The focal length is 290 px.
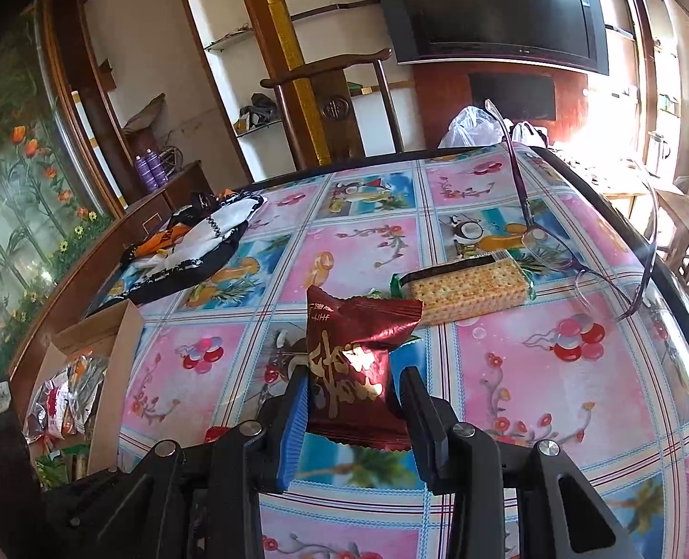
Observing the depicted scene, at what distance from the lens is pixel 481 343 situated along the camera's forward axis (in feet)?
0.59

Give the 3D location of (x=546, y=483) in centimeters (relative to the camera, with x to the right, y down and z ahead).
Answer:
(5.0, 4.9, 4.5)

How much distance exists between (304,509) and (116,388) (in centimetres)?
21.9

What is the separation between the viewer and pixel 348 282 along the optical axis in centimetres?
26.2

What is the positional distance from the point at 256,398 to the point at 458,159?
437mm

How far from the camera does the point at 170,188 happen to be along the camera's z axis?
1.28 m

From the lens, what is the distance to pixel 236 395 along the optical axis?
19.6cm

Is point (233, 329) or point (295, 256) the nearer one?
point (233, 329)

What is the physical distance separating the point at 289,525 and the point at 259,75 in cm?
161.8

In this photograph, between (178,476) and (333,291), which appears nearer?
(178,476)

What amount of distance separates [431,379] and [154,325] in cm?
31.4

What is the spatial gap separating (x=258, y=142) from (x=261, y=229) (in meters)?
1.21

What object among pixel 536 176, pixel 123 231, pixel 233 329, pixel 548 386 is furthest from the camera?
pixel 123 231

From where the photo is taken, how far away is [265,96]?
4.030 ft

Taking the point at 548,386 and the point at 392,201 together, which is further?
the point at 392,201

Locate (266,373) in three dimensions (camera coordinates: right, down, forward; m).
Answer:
(-0.059, 0.070, 0.205)

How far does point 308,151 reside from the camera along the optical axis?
1.33m

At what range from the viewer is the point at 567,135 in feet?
3.88

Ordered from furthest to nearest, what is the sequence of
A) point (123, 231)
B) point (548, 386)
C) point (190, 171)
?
point (190, 171) > point (123, 231) > point (548, 386)

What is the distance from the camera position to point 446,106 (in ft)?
4.00

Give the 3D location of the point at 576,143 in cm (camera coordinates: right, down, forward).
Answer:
(137.5, -85.4, 119.4)

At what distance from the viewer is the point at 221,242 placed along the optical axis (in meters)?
0.37

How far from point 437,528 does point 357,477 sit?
0.179ft
